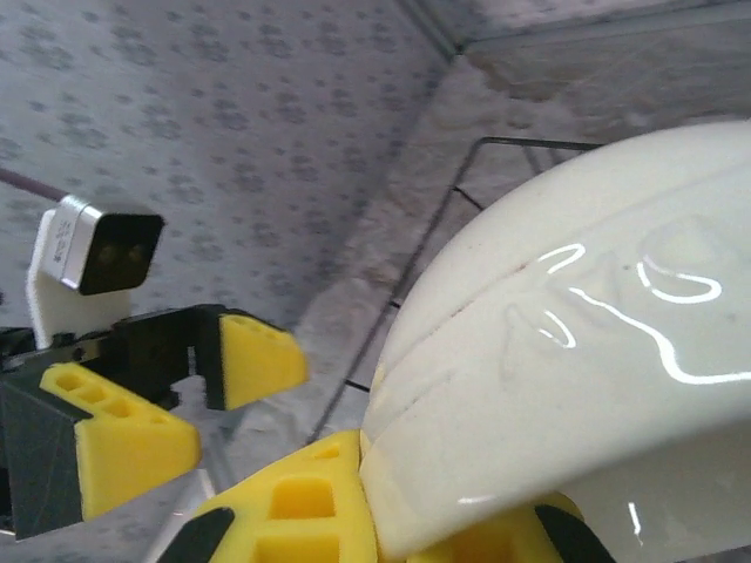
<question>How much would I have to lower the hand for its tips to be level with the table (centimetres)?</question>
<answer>~29.9 cm.</answer>
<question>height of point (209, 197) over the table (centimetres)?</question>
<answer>~19.2 cm.</answer>
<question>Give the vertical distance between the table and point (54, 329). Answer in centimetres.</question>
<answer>~33.5 cm.</answer>
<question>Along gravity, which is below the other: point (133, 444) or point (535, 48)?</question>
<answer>Point (535, 48).</answer>
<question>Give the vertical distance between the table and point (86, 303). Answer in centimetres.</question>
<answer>~32.7 cm.</answer>
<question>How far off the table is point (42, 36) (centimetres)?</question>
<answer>~42.7 cm.</answer>
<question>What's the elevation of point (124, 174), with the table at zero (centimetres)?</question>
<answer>~29.6 cm.</answer>
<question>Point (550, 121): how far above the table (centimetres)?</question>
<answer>~0.0 cm.</answer>
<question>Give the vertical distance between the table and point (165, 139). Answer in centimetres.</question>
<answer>~27.6 cm.</answer>
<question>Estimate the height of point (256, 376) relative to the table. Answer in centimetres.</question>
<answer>~23.3 cm.</answer>
